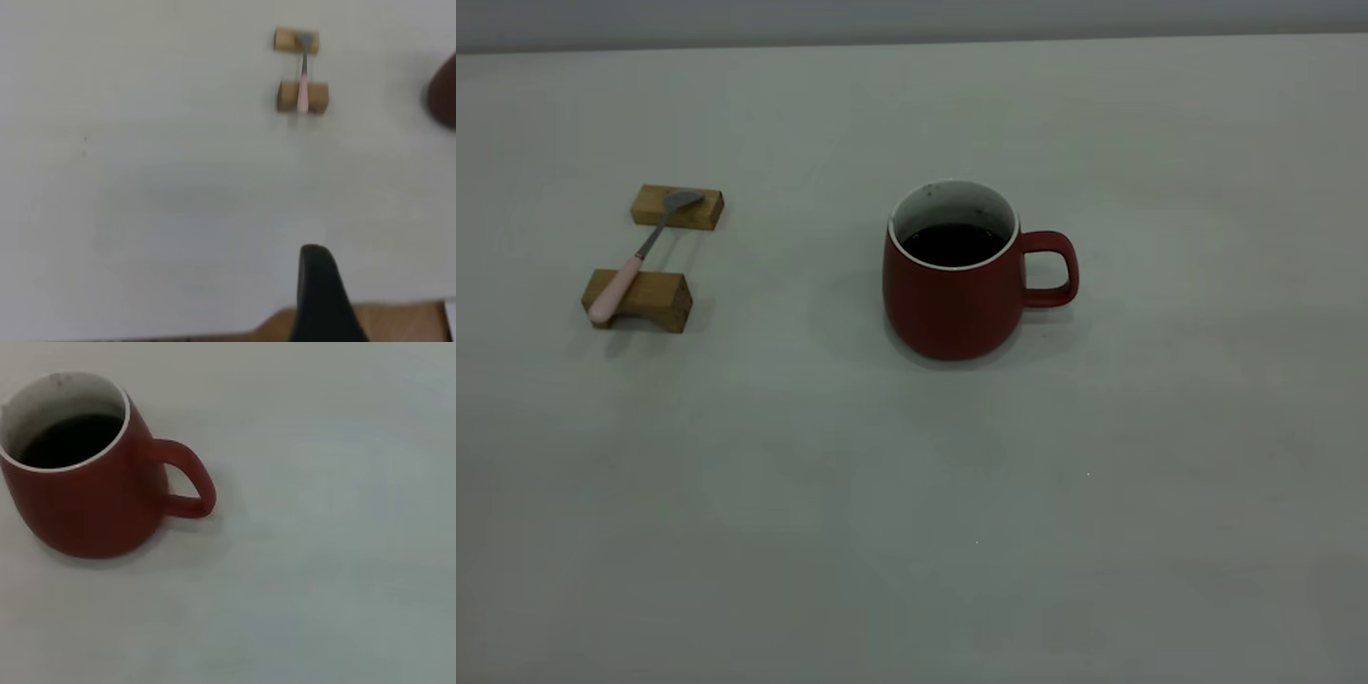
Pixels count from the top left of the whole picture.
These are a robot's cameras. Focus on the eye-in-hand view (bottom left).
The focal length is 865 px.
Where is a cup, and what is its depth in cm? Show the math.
Pixel: (87, 468)
Edge pixels: (58, 373), (138, 547)
Span in the image = √((138 - 58)² + (547 - 373)²) = 192 px
Physical span ≈ 11.7 cm
Distance = focal length · physical span / span in the image = 865 · 11.7 / 192 = 52.7 cm
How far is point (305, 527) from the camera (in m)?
0.591
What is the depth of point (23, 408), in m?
0.537
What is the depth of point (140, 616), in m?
0.558
